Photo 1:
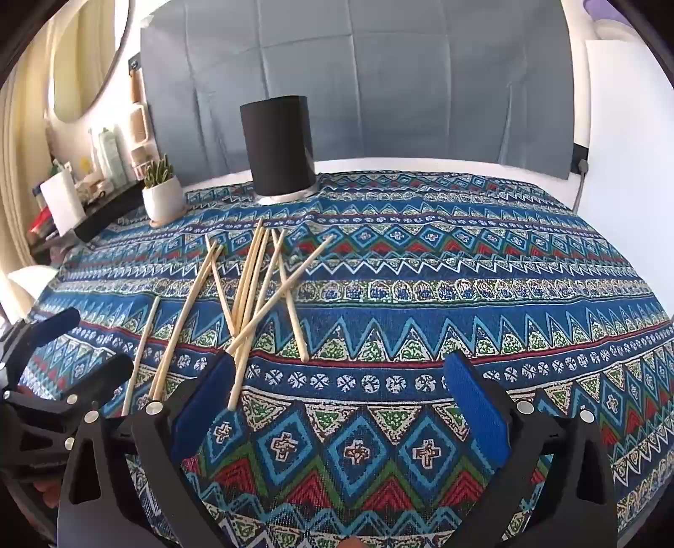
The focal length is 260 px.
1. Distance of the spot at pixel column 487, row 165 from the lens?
The spot at pixel column 487, row 165 has a depth from the camera of 51.0 cm.
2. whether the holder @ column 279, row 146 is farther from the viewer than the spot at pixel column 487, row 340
Yes.
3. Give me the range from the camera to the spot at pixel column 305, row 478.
The camera's distance to the spot at pixel column 305, row 478 comes out to 9.7 cm.
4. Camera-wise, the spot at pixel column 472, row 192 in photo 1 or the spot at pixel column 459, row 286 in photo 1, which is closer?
Between the spot at pixel column 472, row 192 in photo 1 and the spot at pixel column 459, row 286 in photo 1, the one closer to the camera is the spot at pixel column 459, row 286 in photo 1.
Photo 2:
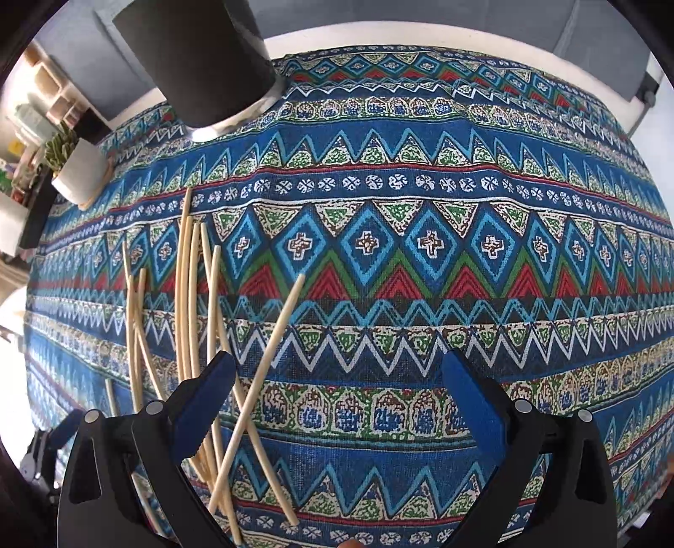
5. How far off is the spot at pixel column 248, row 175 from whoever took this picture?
The camera sees the spot at pixel column 248, row 175 at a depth of 16.6 cm.
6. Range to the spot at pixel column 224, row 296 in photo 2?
The spot at pixel column 224, row 296 in photo 2 lies at roughly 14.1 cm from the camera.
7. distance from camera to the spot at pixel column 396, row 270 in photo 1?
Judging by eye, the spot at pixel column 396, row 270 in photo 1 is 21.7 cm from the camera.
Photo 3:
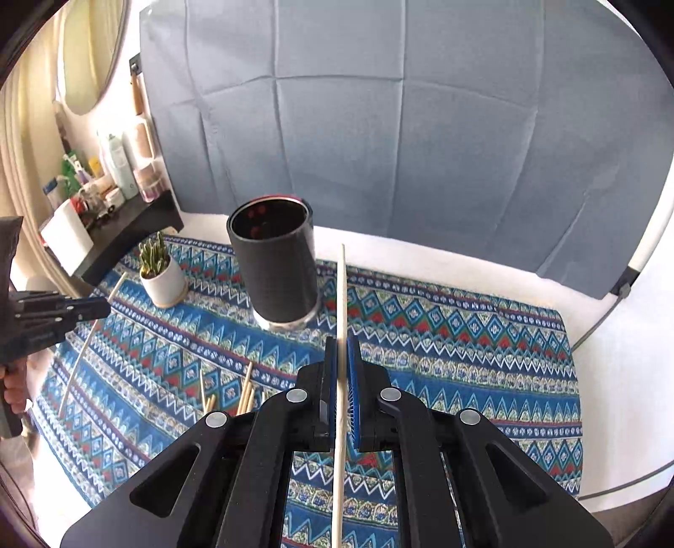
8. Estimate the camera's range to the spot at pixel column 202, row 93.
In camera coordinates, the spot at pixel column 202, row 93 has a depth of 36.6 cm.
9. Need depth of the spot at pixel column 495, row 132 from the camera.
From the viewpoint of this photo, the spot at pixel column 495, row 132 is 29.2 cm away.
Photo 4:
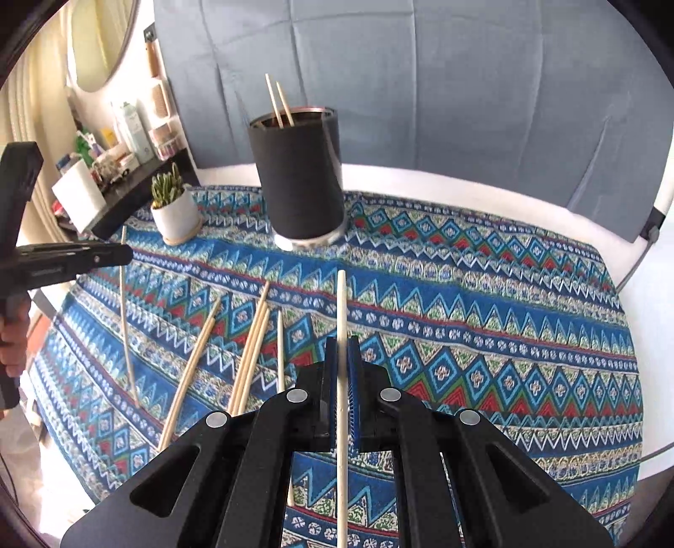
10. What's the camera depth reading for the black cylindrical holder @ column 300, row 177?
From the lens, the black cylindrical holder @ column 300, row 177 is about 26.7 cm away.
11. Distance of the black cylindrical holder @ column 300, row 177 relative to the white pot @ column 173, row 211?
The distance of the white pot @ column 173, row 211 from the black cylindrical holder @ column 300, row 177 is about 22.4 cm.
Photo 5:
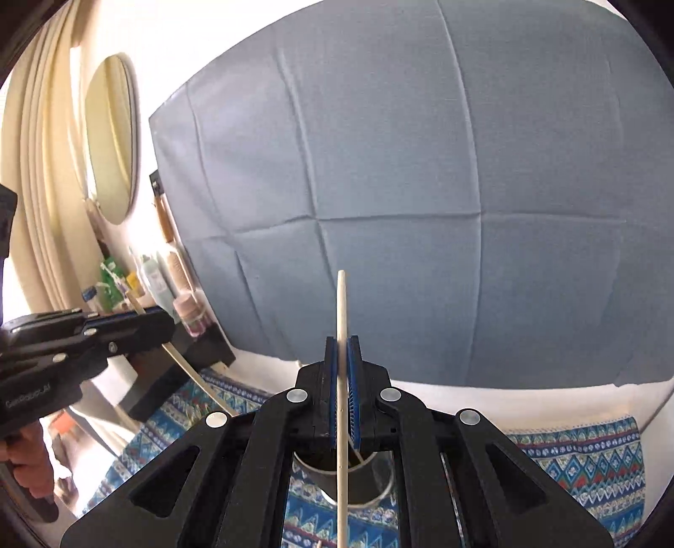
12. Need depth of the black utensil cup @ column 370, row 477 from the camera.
The scene depth at the black utensil cup @ column 370, row 477 is 20.7 cm.
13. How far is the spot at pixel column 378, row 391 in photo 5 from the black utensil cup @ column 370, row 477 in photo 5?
The distance separating the spot at pixel column 378, row 391 in photo 5 and the black utensil cup @ column 370, row 477 in photo 5 is roughly 20.2 cm.
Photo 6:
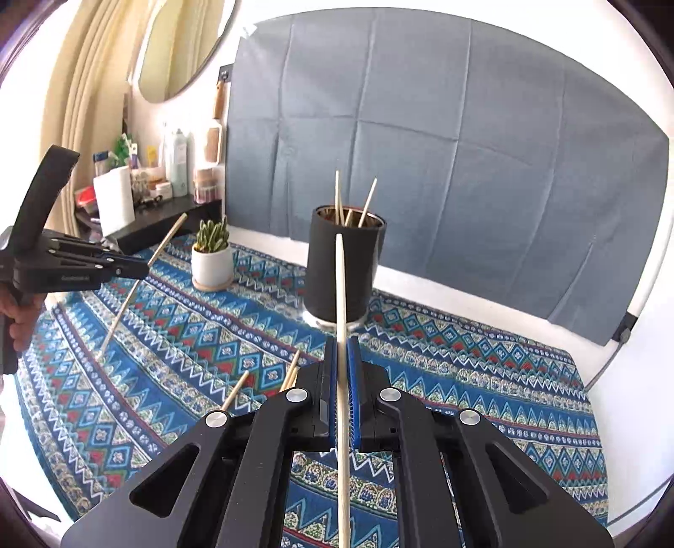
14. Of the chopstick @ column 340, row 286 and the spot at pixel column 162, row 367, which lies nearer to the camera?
Between the chopstick @ column 340, row 286 and the spot at pixel column 162, row 367, the one closer to the camera is the chopstick @ column 340, row 286.
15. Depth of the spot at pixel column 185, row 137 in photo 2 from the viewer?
The camera sees the spot at pixel column 185, row 137 in photo 2 at a depth of 20.5 cm.
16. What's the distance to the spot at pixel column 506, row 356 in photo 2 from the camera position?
From where the picture was taken, the spot at pixel column 506, row 356 in photo 2 is about 10.8 cm away.
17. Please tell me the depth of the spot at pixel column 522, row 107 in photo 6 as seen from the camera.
Measured from the camera, the spot at pixel column 522, row 107 in photo 6 is 31.6 cm away.
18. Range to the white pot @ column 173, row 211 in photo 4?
The camera is separated from the white pot @ column 173, row 211 in photo 4 by 33.4 cm.
